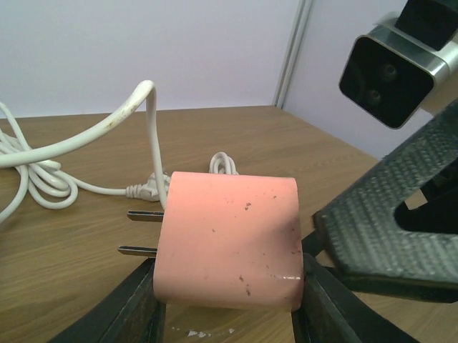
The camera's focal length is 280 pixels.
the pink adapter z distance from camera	7.8 cm
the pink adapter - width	4.0 cm
